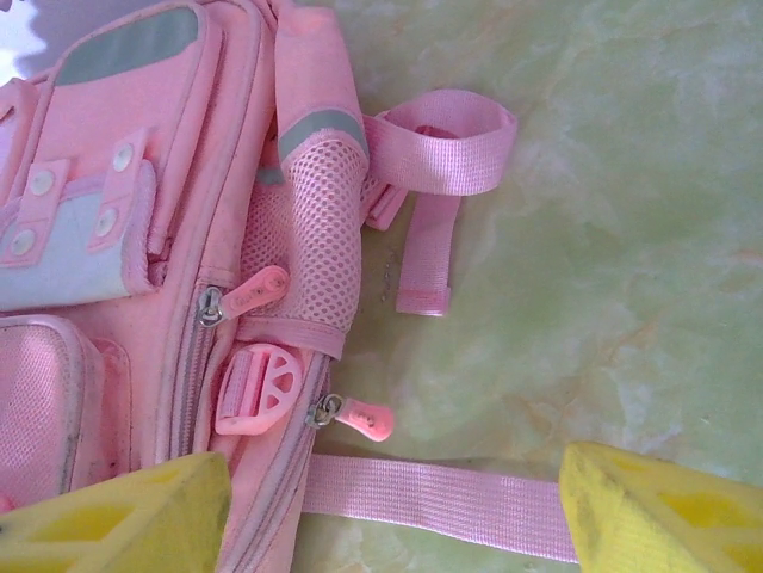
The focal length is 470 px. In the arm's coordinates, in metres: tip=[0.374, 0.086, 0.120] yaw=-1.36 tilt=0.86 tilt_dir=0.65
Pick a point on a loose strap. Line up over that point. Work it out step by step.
Loose strap: at (429, 501)
Going straight down, the gripper lands at: (512, 455)
Offset right in the picture ≈ -0.036 m
Offset up in the picture ≈ -0.019 m
Picture right, in the arm's axes = (cos(yaw), sin(yaw)) = (cos(-1.36), sin(-1.36)) = (0.209, -0.978)
Picture up, in the arm's axes = (-sin(yaw), cos(yaw)) = (0.978, 0.209)
Move = offset right * picture right + offset up * picture up = -0.036 * (0.209, -0.978) + (-0.019) * (0.978, 0.209) = (-0.026, 0.031) m
New position = tip + move = (0.374, 0.086) + (-0.026, 0.031) = (0.348, 0.117) m
Length of the move = sqrt((-0.026)^2 + 0.031^2) = 0.040 m
Lined up already (within 0.02 m)? 0.040 >= 0.02, so no
